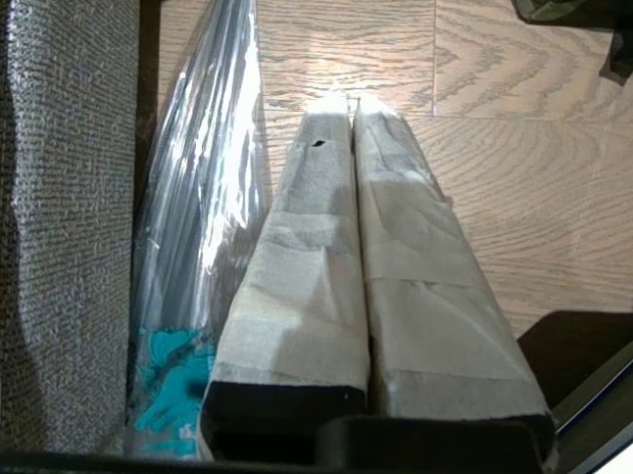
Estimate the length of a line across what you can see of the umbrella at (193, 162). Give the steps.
True size ~ 10.7 cm
Edges: (152, 154), (269, 178)
Size in pixels = sqrt((269 - 152)**2 + (178 - 154)**2) = 119 px
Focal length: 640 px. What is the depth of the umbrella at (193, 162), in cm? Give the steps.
Depth = focal length * true size / size in pixels = 640 * 10.7 / 119 = 57.5 cm
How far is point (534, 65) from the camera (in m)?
0.604
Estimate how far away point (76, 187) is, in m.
0.350
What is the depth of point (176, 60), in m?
0.592
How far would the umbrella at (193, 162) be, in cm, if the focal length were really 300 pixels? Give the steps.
Depth = focal length * true size / size in pixels = 300 * 10.7 / 119 = 27.0 cm
